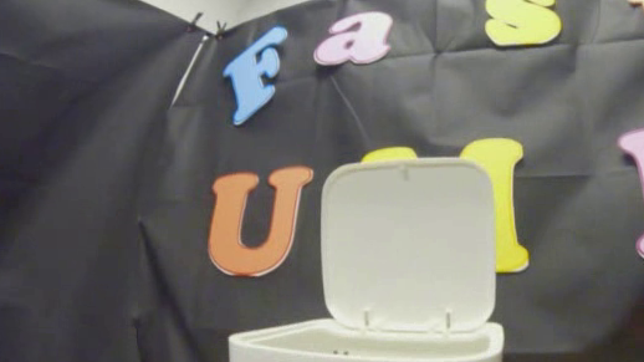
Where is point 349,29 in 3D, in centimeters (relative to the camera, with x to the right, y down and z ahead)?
(4.8, -52.6, 114.3)

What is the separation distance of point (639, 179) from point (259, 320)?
92.6 cm

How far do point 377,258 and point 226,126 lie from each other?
93.4cm

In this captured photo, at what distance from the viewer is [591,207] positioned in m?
0.62

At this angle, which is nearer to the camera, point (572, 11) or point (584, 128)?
point (584, 128)

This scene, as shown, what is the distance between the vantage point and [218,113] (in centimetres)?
128.1

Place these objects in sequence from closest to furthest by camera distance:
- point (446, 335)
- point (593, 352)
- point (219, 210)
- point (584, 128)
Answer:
point (446, 335) < point (593, 352) < point (584, 128) < point (219, 210)

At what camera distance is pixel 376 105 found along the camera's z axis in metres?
0.97

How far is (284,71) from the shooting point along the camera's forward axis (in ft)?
3.94

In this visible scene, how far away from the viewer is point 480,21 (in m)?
0.93

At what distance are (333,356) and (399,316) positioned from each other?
206 millimetres

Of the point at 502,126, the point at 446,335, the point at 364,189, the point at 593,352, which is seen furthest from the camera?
the point at 502,126

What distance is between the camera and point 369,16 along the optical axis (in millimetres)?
1130

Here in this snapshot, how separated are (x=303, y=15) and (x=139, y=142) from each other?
0.71 m

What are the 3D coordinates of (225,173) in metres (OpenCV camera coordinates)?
(-0.287, -0.033, 1.154)

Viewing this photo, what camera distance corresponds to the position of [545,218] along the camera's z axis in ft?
2.18

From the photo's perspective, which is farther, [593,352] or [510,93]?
[510,93]

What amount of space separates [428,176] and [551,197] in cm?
40.2

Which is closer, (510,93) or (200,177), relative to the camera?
(510,93)

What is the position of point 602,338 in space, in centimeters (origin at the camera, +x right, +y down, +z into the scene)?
(48.8, 31.5, 52.3)

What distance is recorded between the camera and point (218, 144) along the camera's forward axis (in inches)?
48.17

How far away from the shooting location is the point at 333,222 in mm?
465

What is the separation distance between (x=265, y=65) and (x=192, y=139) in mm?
347
